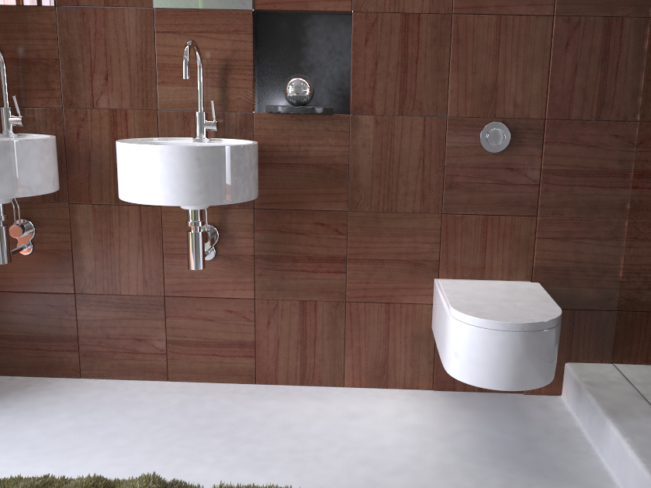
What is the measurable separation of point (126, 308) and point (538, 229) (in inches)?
56.8

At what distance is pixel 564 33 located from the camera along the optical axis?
2.14 meters

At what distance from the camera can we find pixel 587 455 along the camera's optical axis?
6.49 feet

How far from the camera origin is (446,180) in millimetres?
2267

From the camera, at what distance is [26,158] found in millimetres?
2038

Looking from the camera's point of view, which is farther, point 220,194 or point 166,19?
point 166,19

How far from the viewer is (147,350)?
2.46m

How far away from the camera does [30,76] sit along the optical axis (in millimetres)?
2296

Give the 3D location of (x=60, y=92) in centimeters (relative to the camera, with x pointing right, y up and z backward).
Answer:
(-87, 50, -230)

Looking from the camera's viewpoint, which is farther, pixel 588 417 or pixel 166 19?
pixel 166 19

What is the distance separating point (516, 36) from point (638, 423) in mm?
1223

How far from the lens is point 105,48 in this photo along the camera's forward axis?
7.42 feet

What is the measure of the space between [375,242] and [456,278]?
0.31m

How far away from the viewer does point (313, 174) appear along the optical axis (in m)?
2.30

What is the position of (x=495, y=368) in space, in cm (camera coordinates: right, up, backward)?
(46, -33, -183)

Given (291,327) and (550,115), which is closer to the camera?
(550,115)

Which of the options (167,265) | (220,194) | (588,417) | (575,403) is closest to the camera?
(220,194)

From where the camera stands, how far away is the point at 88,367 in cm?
249

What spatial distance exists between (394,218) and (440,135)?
31cm

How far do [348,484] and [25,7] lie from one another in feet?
5.85

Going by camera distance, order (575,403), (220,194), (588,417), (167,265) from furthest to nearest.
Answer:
(167,265) → (575,403) → (588,417) → (220,194)

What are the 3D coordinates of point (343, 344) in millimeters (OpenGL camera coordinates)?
(63, -352, -2410)

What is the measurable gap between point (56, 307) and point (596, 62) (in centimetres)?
199
